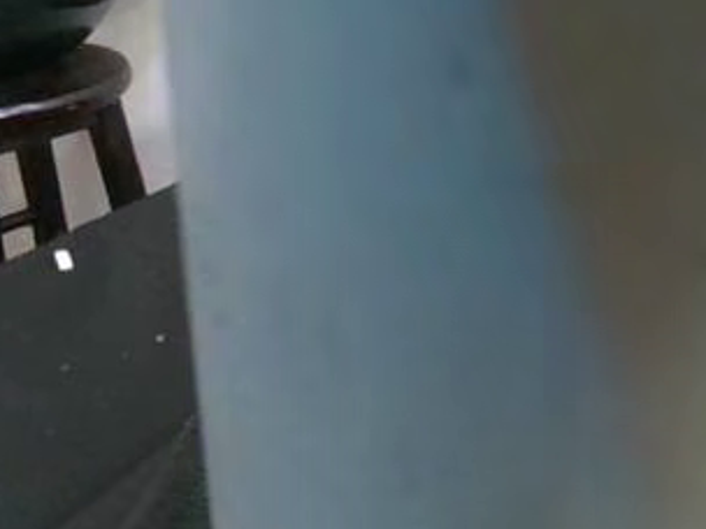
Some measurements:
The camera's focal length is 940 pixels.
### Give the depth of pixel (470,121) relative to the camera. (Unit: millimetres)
49 millimetres

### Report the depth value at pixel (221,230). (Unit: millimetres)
57 millimetres

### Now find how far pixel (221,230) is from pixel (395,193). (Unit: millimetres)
12 millimetres

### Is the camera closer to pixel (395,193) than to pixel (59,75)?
yes

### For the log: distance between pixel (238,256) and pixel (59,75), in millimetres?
850 millimetres

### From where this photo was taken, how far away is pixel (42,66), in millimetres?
855 millimetres

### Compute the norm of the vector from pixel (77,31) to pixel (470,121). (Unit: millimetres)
844 millimetres

